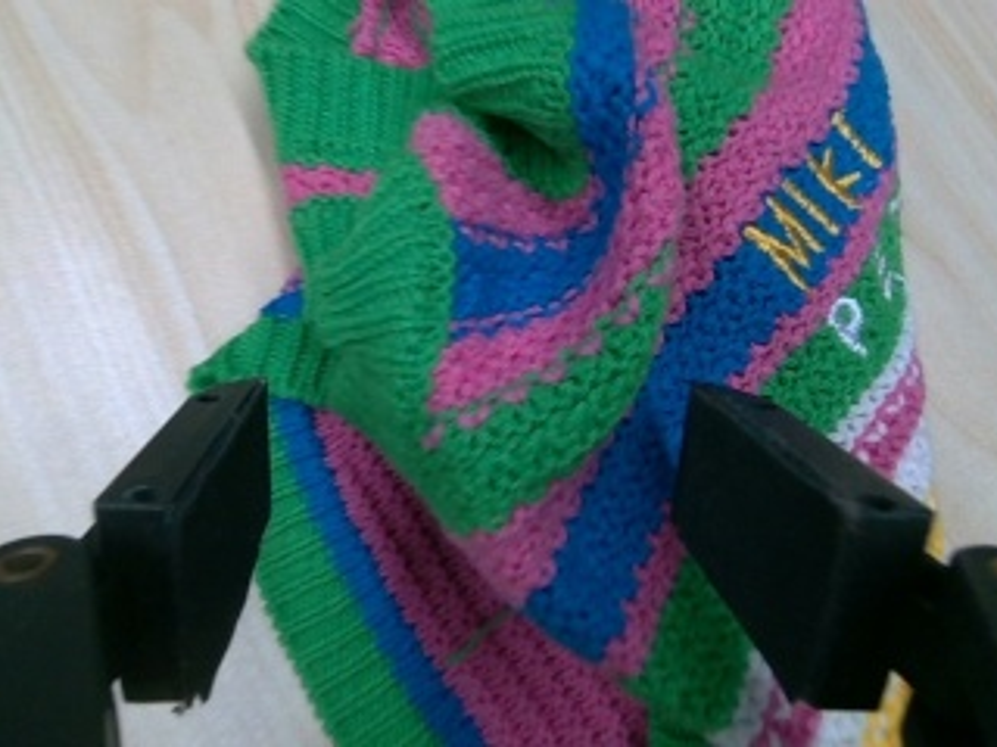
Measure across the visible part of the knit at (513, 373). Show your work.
Physical size ~ 13.0 cm
Edge pixels: (191, 373), (920, 373)
Size in the image = 920 - 191 = 729 px
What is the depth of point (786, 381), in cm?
10.1
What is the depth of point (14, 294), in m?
0.148
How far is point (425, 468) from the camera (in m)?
0.087
